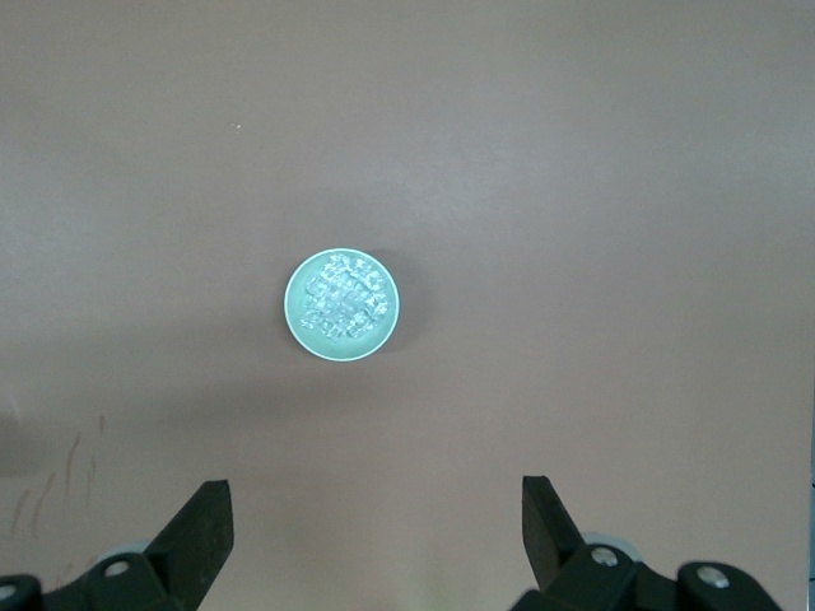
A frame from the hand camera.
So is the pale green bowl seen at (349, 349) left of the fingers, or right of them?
Left.
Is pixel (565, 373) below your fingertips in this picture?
No.
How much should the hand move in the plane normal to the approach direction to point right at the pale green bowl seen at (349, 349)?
Left by 2.4 in, then down by 1.7 in.
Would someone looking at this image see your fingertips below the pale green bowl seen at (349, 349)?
Yes.
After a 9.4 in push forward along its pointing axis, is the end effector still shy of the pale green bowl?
Yes.
